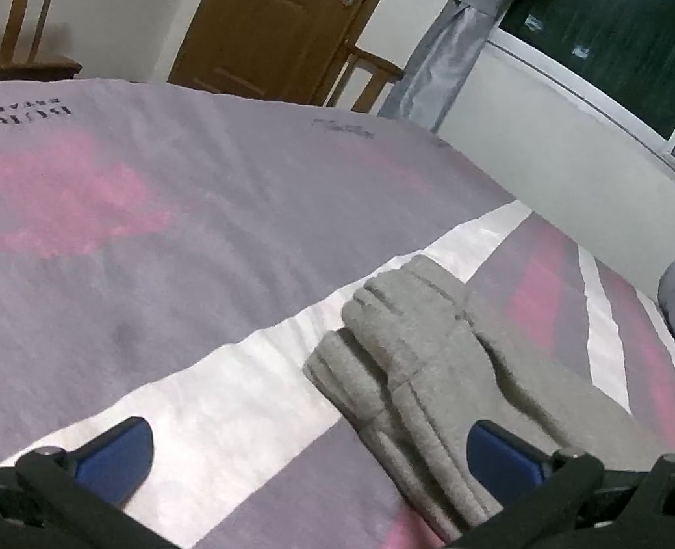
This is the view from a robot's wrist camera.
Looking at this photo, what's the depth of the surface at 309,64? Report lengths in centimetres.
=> 186.0
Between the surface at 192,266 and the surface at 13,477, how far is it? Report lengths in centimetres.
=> 17.3
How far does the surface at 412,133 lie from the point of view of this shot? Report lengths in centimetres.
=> 113.0
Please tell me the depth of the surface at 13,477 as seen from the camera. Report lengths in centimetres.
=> 7.5
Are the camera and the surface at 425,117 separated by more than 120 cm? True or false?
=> True.
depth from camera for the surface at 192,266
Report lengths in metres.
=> 0.242
